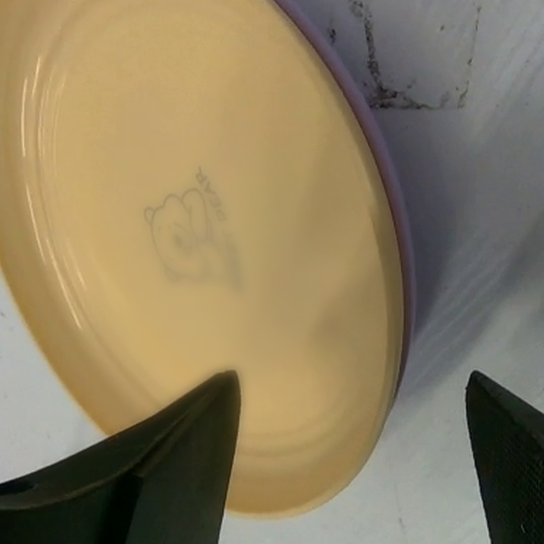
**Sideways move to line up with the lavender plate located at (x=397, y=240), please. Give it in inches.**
right by 0.5

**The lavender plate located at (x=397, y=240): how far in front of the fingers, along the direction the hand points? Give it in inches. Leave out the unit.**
0.6

